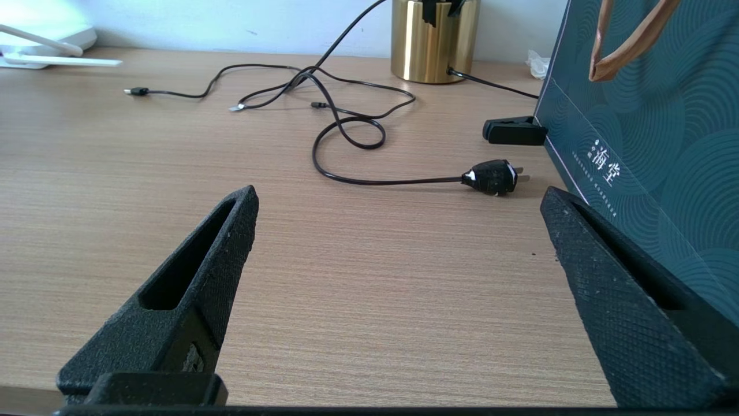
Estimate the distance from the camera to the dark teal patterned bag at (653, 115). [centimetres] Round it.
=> I'd say 22 cm.
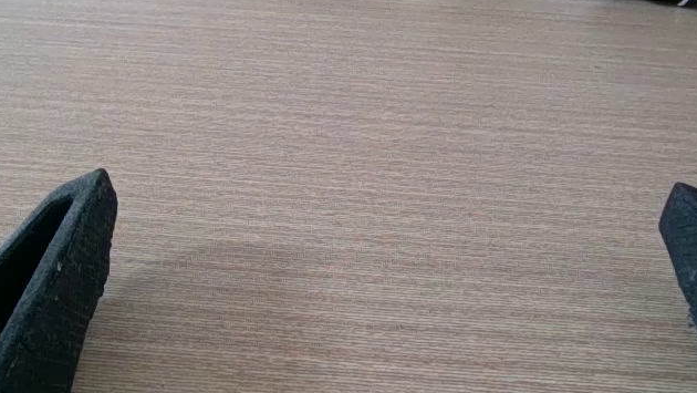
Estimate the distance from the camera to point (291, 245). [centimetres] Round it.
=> I'd say 13 cm.
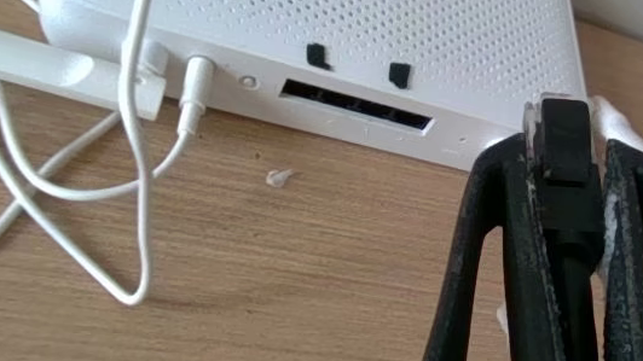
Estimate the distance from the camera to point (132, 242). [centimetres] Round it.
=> I'd say 25 cm.
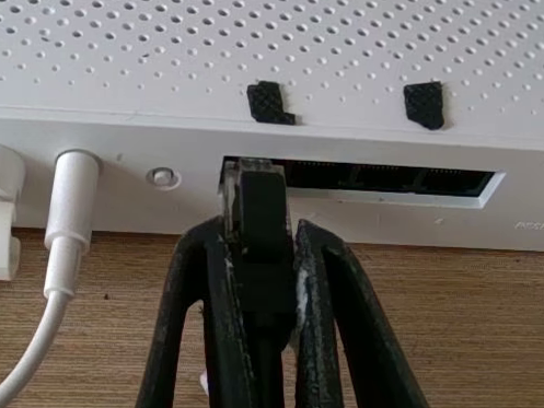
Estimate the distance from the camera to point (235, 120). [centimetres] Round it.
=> I'd say 13 cm.
